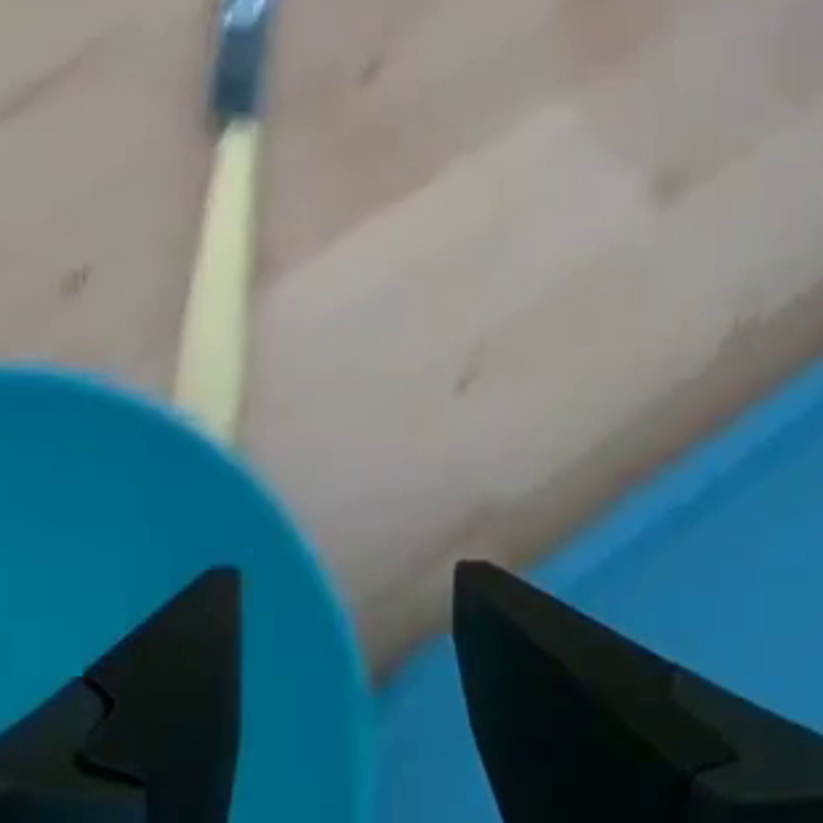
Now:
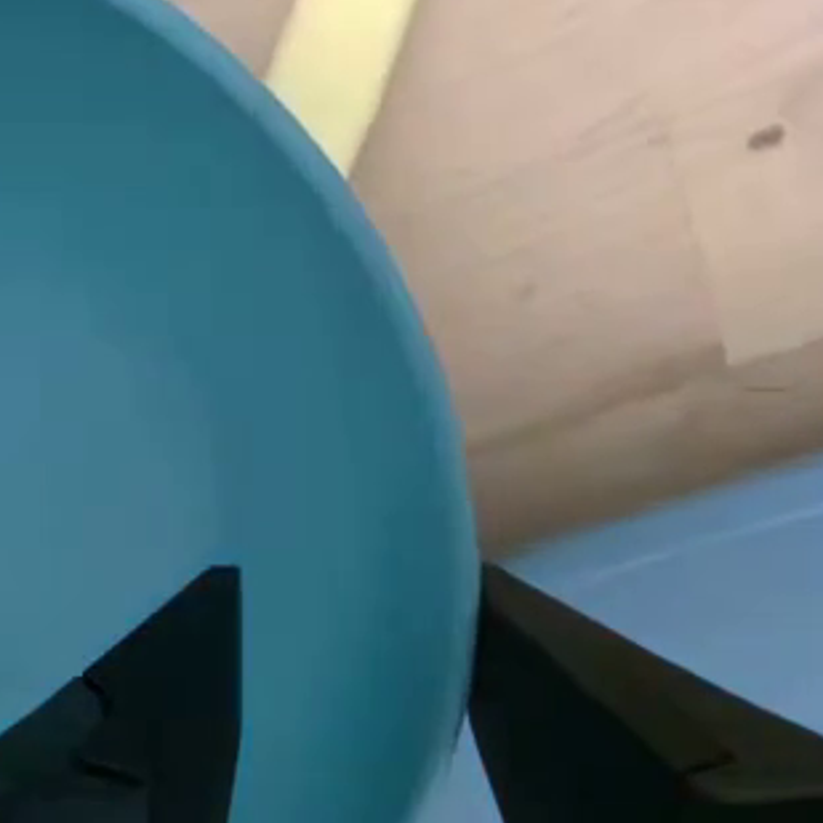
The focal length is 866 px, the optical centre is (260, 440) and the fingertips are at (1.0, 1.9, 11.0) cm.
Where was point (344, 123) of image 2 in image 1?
[224, 410]
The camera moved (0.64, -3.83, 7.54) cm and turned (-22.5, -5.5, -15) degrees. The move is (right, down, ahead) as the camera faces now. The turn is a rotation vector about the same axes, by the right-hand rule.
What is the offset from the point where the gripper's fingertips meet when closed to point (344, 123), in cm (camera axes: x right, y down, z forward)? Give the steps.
Same point in image 1: (224, 410)
Lens distortion: too large to triangulate
Estimated depth: about 14.9 cm
Right of the camera = (x - centre x) * depth / focal length = (344 - 260) * 14.9 / 866 = 1.4 cm
Down from the camera = (y - centre y) * depth / focal length = (123 - 440) * 14.9 / 866 = -5.5 cm
Offset = (right, down, depth) - fingertips = (1.4, -5.5, 14.9) - (1.0, 1.9, 11.0) = (0.4, -7.4, 3.9) cm
Between the fingers? no
